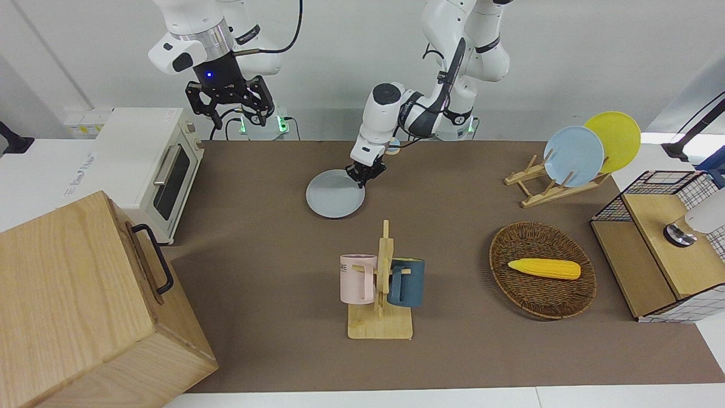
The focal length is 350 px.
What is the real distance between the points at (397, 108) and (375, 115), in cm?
5.8
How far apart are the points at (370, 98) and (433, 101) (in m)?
0.166
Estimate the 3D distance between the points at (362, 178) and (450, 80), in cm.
37.5
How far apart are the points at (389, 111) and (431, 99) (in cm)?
12.9
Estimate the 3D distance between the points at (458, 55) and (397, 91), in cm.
17.4
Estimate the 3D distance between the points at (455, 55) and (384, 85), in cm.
18.8
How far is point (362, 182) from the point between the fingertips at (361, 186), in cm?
3.7
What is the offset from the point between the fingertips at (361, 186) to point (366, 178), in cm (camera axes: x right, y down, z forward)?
1.8, -2.1, -4.3
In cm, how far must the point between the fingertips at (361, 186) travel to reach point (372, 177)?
5.7
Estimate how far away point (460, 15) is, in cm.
82.3
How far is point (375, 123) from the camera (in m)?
0.862
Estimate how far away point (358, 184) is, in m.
1.098
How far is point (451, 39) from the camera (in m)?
0.835
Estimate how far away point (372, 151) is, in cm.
91.8
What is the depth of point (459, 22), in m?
0.831
